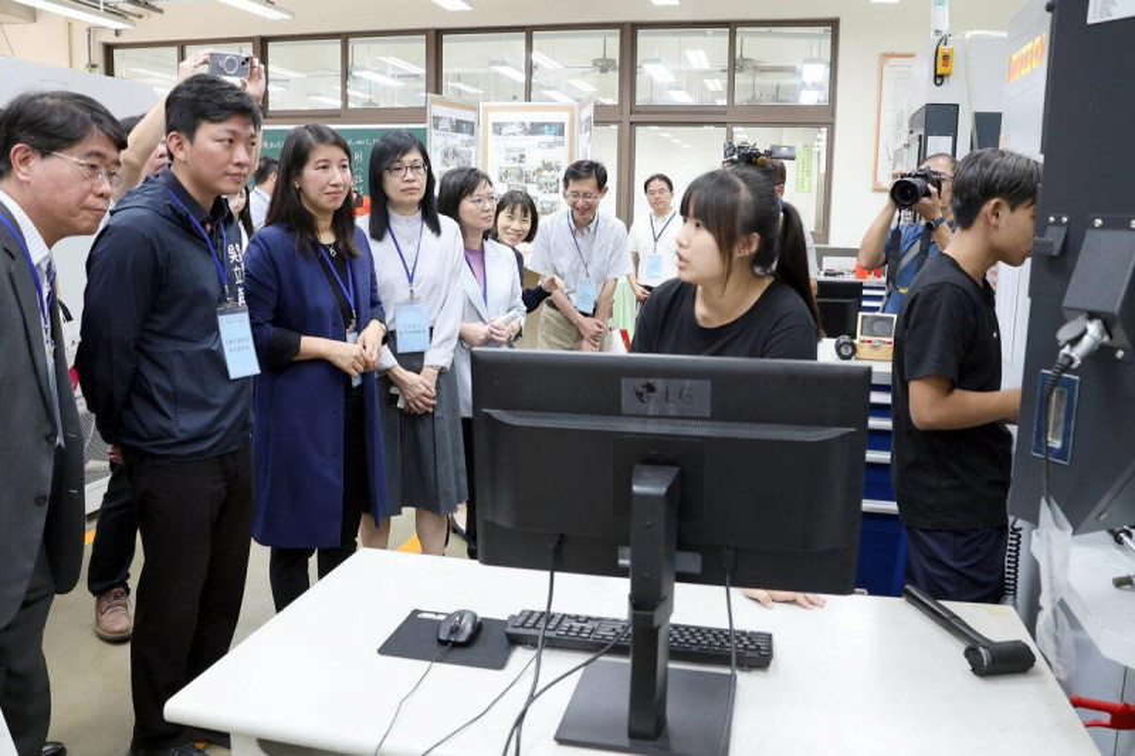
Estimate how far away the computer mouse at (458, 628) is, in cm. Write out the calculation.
Edges: (438, 628), (480, 628)
Physical size ≈ 6.4 cm
Apparent size = 480 − 438 = 42 px
Focal length ≈ 860 px
Depth = focal length × physical size ÷ apparent size = 860 × 6.4 ÷ 42 = 131.0 cm
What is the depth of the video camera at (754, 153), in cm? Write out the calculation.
Edges: (722, 152), (796, 156)
Physical size ≈ 23.6 cm
Apparent size = √((796 − 722)² + (156 − 152)²) = 74 px
Depth = focal length × physical size ÷ apparent size = 860 × 23.6 ÷ 74 = 274.3 cm
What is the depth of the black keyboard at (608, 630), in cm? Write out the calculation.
Edges: (504, 626), (773, 652)
Physical size ≈ 40.4 cm
Apparent size = √((773 − 504)² + (652 − 626)²) = 270 px
Depth = focal length × physical size ÷ apparent size = 860 × 40.4 ÷ 270 = 128.7 cm
